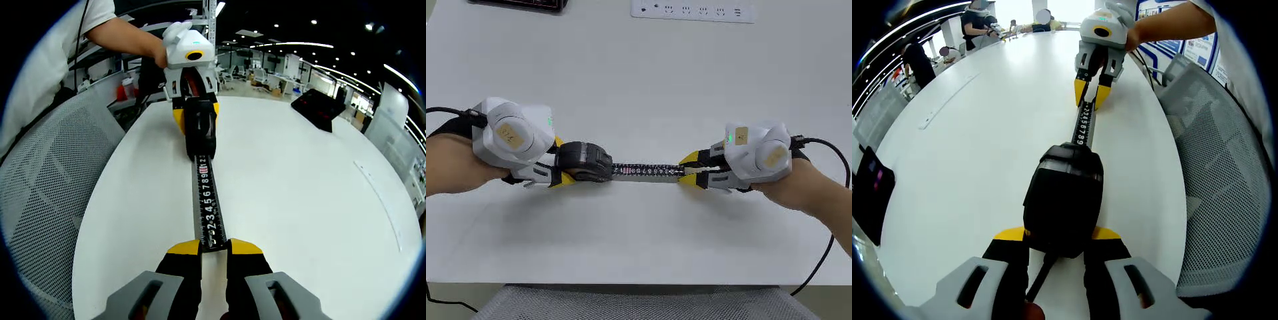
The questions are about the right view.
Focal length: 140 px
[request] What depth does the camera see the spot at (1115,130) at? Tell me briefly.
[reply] 21.3 cm.
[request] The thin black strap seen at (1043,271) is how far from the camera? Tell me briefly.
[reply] Around 10.9 cm.
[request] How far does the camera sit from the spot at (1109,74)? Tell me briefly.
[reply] Depth: 19.6 cm.
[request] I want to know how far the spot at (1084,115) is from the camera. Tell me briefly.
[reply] 22.3 cm from the camera.
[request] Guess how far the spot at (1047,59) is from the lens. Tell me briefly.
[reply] 40.3 cm.
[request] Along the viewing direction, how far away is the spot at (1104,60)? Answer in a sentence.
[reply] Its depth is about 21.6 cm.
